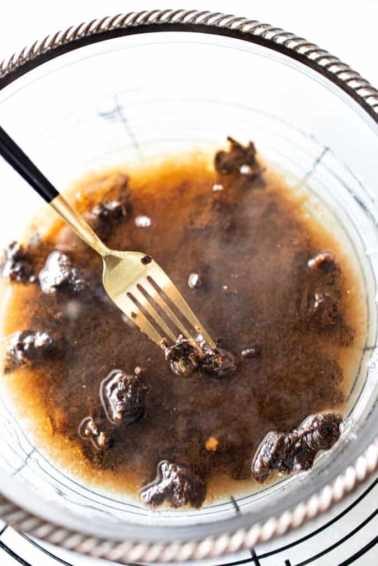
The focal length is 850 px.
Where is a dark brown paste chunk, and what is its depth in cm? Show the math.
Pixel: (297, 445)
Endpoints: (253, 470), (341, 420)
Apparent size = sqrt((341 - 253)^2 + (470 - 420)^2) = 101 px
Real size ≈ 4.2 cm
Depth = focal length * real size / apparent size = 850 * 4.2 / 101 = 35.3 cm
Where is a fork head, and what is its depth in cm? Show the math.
Pixel: (150, 298)
Endpoints: (104, 256), (213, 347)
Apparent size = sqrt((213 - 104)^2 + (347 - 256)^2) = 142 px
Real size ≈ 6.1 cm
Depth = focal length * real size / apparent size = 850 * 6.1 / 142 = 36.5 cm
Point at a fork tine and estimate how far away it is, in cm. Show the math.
Pixel: (178, 300)
Endpoints: (150, 266), (215, 347)
Apparent size = sqrt((215 - 150)^2 + (347 - 266)^2) = 104 px
Real size ≈ 4.4 cm
Depth = focal length * real size / apparent size = 850 * 4.4 / 104 = 36.0 cm
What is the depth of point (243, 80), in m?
0.387
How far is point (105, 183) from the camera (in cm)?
39.9
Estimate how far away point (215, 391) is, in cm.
36.2
